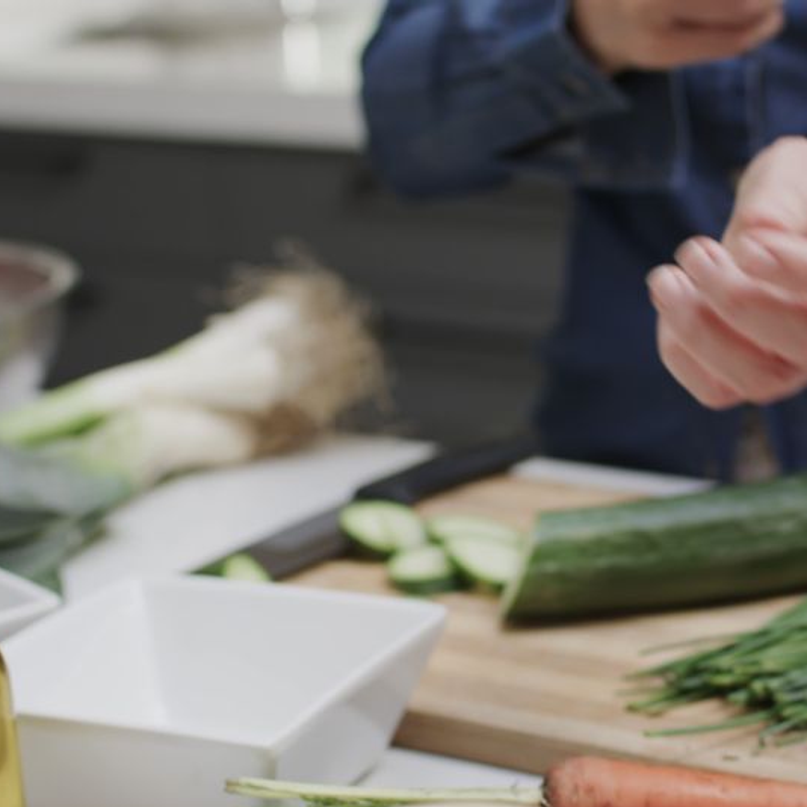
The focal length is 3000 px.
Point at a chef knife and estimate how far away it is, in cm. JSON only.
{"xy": [395, 490], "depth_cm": 133.3}
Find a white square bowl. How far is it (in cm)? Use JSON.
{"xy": [207, 700], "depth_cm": 109.9}
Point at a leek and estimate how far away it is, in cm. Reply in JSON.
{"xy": [216, 386], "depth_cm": 143.1}
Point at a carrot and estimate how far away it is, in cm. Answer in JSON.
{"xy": [590, 801], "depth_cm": 98.3}
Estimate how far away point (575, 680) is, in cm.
114.9
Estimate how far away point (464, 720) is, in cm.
110.8
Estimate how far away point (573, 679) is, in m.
1.151
